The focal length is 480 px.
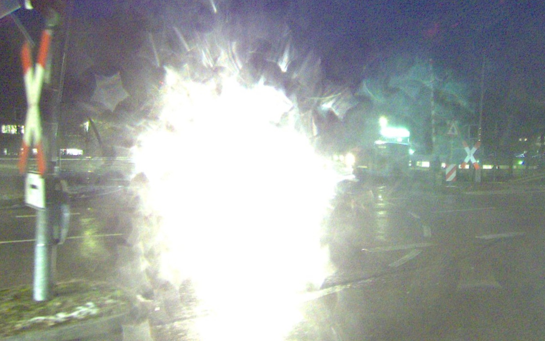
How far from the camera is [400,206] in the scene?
46.5 ft

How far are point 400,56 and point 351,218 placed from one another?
13.7m

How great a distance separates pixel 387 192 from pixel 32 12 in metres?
16.6

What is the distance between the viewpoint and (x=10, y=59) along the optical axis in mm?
4216

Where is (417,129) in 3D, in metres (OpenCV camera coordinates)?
(6.83, -1.87, 23.50)

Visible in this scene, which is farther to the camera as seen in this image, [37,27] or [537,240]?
[537,240]

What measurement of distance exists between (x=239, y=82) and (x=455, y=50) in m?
37.0

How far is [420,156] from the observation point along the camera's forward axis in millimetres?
23445

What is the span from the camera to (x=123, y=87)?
51500 millimetres

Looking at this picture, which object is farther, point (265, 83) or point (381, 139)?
point (265, 83)

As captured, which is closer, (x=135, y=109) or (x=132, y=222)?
(x=132, y=222)

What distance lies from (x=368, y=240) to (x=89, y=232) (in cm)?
504

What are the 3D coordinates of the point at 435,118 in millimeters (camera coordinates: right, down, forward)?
(7476, -2332, 22973)

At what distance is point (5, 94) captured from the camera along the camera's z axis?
13.1ft

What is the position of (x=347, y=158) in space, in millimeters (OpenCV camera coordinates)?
(8956, -1442, 58915)

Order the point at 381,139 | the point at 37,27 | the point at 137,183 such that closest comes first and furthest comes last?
the point at 37,27, the point at 137,183, the point at 381,139

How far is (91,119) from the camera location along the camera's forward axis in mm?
55189

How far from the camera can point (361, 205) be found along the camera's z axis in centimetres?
1434

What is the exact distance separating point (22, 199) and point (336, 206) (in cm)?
1057

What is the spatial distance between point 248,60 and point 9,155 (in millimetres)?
62412

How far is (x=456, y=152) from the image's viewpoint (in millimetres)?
22824

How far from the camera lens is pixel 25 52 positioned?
167 inches

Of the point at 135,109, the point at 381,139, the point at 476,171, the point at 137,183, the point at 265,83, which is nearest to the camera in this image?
the point at 137,183
